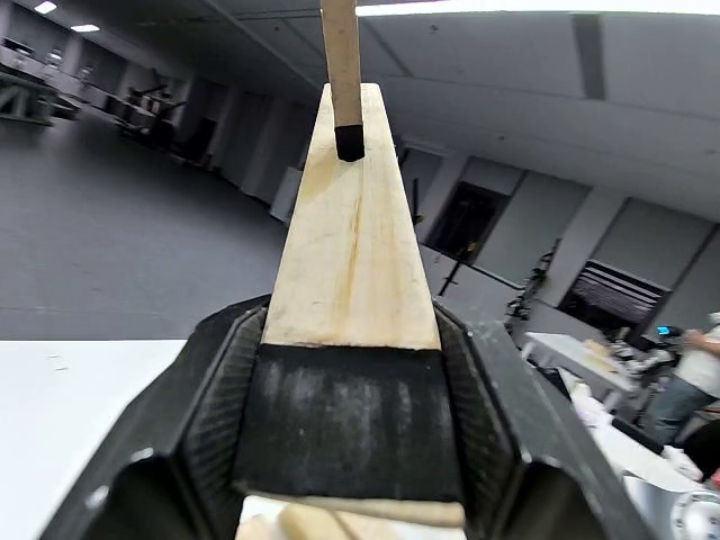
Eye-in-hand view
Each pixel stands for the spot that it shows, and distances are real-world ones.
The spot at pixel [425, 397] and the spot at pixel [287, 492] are 30 millimeters apart.
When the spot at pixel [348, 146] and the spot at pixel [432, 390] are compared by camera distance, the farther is the spot at pixel [348, 146].
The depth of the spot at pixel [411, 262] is 92 millimeters.
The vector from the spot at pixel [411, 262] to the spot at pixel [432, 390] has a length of 37 millimeters.
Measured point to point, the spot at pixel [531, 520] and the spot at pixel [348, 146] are 112 millimeters apart.
